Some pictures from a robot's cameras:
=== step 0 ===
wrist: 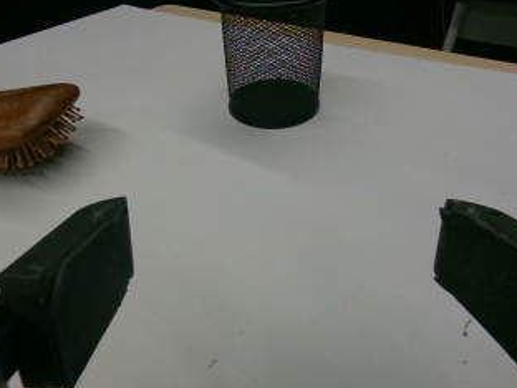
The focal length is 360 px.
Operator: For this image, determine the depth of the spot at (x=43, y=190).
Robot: 257 mm
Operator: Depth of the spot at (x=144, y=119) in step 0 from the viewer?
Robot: 324 mm
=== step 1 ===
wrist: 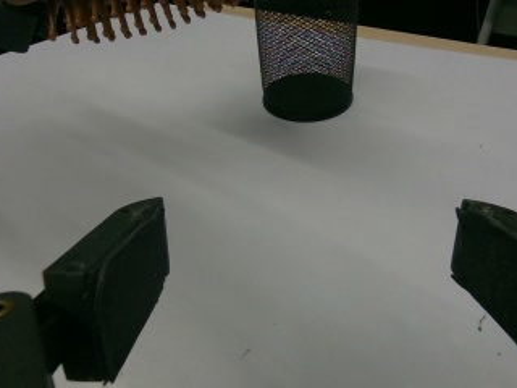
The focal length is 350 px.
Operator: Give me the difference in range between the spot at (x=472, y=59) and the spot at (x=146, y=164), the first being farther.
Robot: 79 mm
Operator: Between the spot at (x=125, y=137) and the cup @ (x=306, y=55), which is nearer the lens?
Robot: the cup @ (x=306, y=55)
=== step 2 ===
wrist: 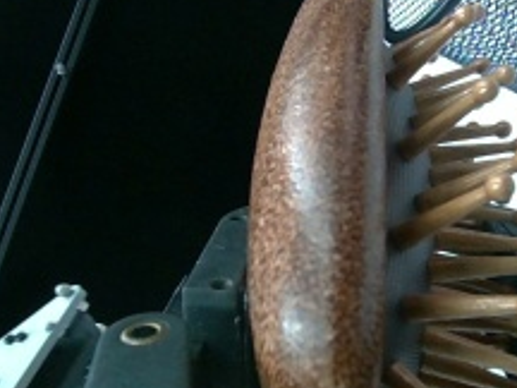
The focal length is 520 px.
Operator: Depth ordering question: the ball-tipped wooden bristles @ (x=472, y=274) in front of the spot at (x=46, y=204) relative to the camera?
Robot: yep
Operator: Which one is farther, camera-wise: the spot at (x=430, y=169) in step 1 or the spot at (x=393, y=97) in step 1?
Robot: the spot at (x=393, y=97) in step 1
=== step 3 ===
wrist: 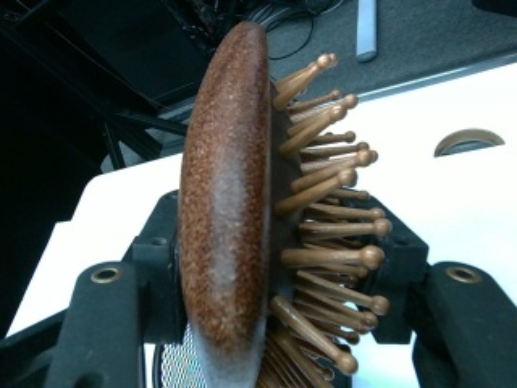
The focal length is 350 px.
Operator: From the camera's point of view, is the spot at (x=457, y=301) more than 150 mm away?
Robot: nope
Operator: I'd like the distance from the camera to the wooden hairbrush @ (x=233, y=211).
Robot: 59 mm
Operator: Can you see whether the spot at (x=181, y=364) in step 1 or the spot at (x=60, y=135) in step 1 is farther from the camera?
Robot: the spot at (x=60, y=135) in step 1
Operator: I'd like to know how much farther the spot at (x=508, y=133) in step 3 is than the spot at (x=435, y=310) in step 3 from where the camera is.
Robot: 222 mm
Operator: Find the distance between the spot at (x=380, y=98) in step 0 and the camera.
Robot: 335 mm
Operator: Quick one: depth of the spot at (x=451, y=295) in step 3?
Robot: 68 mm
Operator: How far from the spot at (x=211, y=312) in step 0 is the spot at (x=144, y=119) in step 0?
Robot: 207 mm
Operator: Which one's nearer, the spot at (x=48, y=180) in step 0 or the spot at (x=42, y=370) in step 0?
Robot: the spot at (x=42, y=370) in step 0
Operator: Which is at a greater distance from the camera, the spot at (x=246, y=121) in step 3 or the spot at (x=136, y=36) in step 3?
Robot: the spot at (x=136, y=36) in step 3
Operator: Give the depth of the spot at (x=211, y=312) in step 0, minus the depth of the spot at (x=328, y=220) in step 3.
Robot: 93 mm
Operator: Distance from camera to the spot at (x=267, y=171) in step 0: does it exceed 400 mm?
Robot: nope
